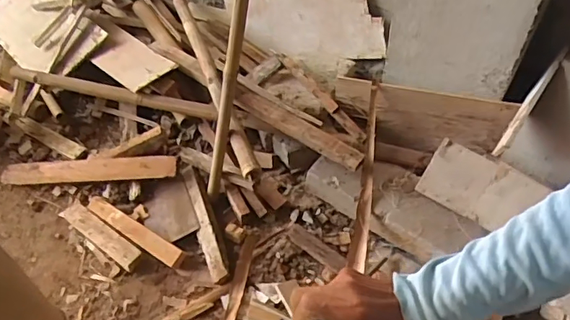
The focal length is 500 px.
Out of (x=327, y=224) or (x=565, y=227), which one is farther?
(x=327, y=224)

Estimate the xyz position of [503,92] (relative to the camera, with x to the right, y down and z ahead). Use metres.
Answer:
(0.590, -0.182, 1.352)

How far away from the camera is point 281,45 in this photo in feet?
6.128

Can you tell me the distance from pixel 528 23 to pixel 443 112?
35.0 centimetres

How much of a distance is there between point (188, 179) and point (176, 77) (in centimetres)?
36.5

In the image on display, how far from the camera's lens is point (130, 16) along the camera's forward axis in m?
2.038

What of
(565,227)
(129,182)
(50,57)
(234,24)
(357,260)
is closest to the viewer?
(565,227)

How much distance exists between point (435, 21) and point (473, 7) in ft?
0.363

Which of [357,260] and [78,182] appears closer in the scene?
[357,260]

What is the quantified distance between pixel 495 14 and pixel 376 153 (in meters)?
0.506

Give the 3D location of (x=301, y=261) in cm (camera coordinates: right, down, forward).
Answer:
(4.7, 29.8, 145.8)

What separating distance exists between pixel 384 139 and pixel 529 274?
123.8 cm

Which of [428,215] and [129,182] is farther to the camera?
[129,182]

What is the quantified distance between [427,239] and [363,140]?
34.1 centimetres

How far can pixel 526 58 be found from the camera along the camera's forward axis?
1.280 m

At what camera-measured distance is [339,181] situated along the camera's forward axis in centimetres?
149.2

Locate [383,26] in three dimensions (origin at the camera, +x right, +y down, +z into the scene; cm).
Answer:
(31.9, -43.4, 162.3)

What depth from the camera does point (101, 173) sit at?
1.597m

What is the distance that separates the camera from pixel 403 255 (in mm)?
1445

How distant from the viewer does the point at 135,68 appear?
65.10 inches

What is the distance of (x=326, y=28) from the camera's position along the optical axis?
1748 mm

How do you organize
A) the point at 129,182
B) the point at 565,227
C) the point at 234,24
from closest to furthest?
1. the point at 565,227
2. the point at 234,24
3. the point at 129,182

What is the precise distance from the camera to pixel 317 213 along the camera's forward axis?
154.7 cm
